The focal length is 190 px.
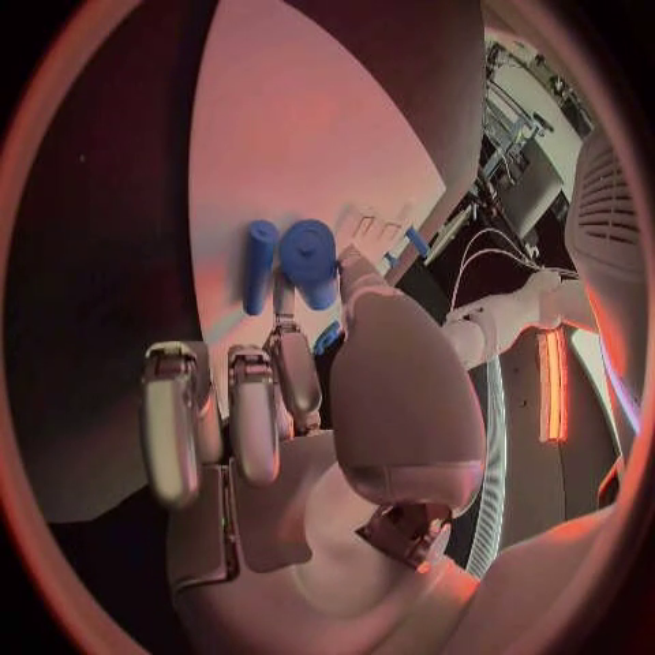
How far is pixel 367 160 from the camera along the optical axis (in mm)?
100

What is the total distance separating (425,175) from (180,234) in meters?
0.23

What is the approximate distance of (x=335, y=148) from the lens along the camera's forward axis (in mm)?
80

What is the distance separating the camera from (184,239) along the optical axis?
63mm

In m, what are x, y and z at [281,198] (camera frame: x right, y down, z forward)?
(-0.021, -0.052, 0.083)

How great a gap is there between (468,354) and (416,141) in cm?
33.4

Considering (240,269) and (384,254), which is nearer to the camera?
(240,269)

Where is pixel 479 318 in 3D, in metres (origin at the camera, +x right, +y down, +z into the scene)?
(0.333, -0.014, 0.306)

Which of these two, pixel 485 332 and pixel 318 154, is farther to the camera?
pixel 485 332

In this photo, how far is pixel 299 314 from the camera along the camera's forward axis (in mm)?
212

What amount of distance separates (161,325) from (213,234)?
0.06m

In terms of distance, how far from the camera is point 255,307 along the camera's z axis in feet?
0.35

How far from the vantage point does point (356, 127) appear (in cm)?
7.6

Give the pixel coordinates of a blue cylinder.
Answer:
[311,258]

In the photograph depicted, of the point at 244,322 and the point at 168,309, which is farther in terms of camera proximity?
the point at 244,322

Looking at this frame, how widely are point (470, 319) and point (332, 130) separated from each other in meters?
0.40

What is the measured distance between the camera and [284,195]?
3.27 inches

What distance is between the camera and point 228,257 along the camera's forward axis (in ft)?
0.28
